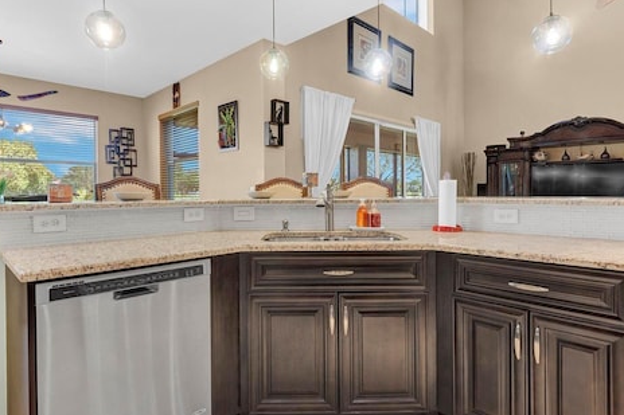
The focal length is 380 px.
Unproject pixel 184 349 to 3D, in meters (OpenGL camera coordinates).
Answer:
(-0.51, -0.57, -1.55)

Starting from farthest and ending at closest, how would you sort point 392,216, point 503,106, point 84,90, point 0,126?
1. point 503,106
2. point 84,90
3. point 0,126
4. point 392,216

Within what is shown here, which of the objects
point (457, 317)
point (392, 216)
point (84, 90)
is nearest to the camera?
point (457, 317)

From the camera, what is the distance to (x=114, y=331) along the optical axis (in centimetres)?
137

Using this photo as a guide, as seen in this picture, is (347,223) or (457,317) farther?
(347,223)

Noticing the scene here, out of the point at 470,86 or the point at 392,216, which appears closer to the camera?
the point at 392,216

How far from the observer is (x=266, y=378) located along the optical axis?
1.77 m

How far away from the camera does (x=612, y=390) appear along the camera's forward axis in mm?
1294

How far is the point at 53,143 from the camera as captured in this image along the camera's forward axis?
552cm

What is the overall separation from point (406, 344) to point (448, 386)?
25 centimetres

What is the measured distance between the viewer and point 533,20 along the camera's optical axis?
21.7 feet

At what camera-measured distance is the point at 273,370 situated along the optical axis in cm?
176

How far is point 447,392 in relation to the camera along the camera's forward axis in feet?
5.68

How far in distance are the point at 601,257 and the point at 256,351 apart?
4.65 ft

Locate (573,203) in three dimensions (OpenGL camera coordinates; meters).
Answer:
(1.25, 0.02, -1.83)

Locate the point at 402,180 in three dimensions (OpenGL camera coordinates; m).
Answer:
(1.45, 0.44, -6.09)

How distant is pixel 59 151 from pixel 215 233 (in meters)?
4.65

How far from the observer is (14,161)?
518cm

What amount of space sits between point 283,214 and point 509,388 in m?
1.44

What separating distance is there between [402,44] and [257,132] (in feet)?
10.1

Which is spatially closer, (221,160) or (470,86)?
(221,160)

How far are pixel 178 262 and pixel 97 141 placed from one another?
5.34 metres

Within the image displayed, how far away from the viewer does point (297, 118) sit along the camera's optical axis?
4.35 metres
